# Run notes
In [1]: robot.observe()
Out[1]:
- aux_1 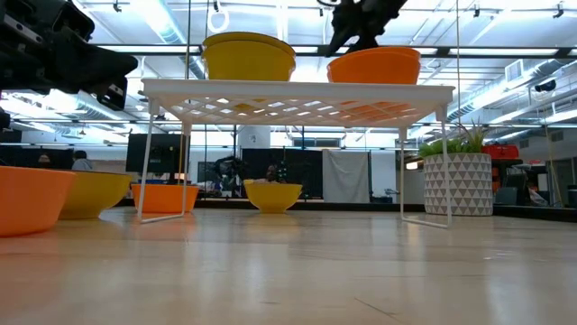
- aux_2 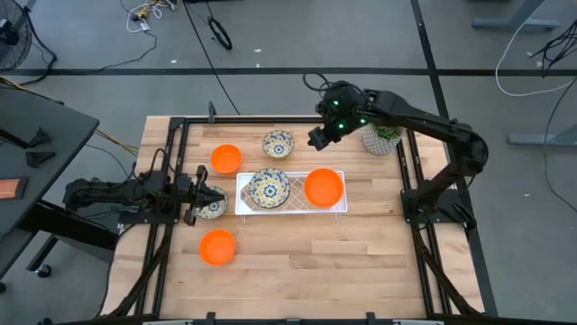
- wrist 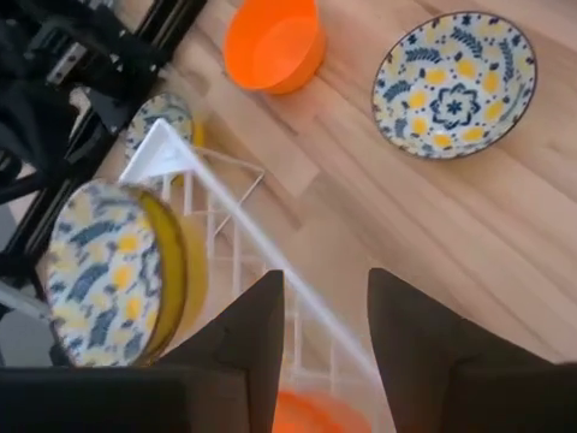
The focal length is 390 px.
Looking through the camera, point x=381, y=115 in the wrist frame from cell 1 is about thirty-three centimetres away.
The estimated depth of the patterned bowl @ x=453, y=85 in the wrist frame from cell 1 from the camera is thirty-five centimetres.
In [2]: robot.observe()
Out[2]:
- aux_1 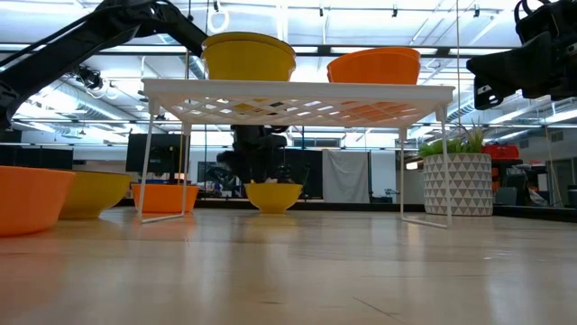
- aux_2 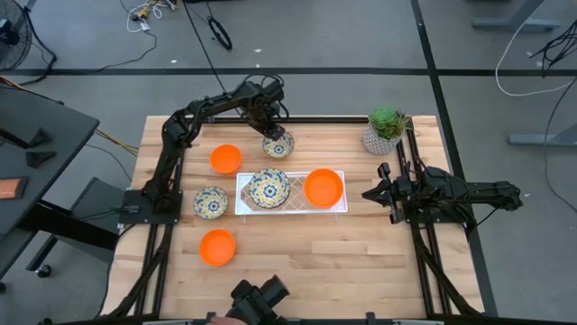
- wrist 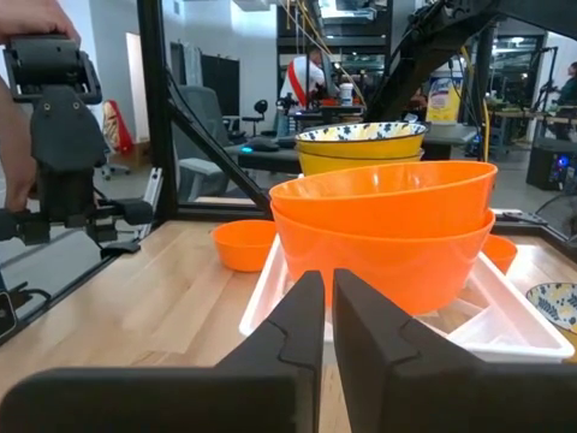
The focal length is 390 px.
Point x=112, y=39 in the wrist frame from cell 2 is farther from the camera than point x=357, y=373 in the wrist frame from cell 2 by four hundred ninety-five centimetres.
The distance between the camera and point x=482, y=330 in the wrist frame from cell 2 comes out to nineteen centimetres.
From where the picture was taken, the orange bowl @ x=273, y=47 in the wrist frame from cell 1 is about forty-six centimetres away.
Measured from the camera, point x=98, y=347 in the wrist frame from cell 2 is forty centimetres away.
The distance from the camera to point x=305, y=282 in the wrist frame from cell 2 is nine centimetres.
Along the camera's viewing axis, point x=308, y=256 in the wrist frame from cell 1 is forty-one centimetres out.
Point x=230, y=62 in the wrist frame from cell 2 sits five hundred ninety-three centimetres from the camera.
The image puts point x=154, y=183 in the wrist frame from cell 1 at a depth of thirty-three centimetres.
